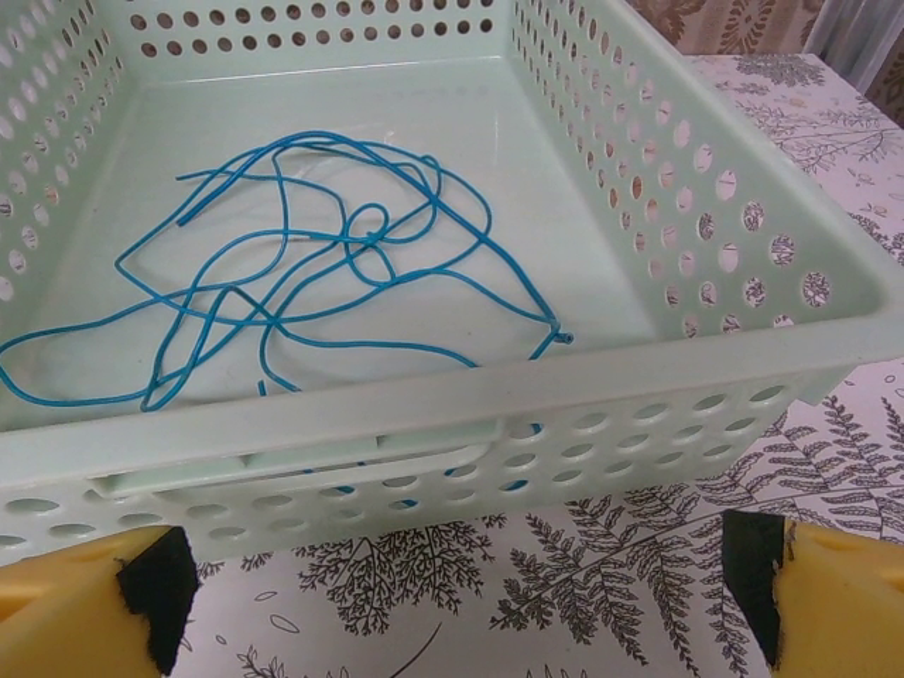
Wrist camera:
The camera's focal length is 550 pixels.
left/right shift for the white basket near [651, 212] (cm; positive means right): 7.3
the white basket along-axis offset from the fingertips (cm): 13.7
the white basket above/below tool axis (wrist cam) (cm; positive means down): -2.7
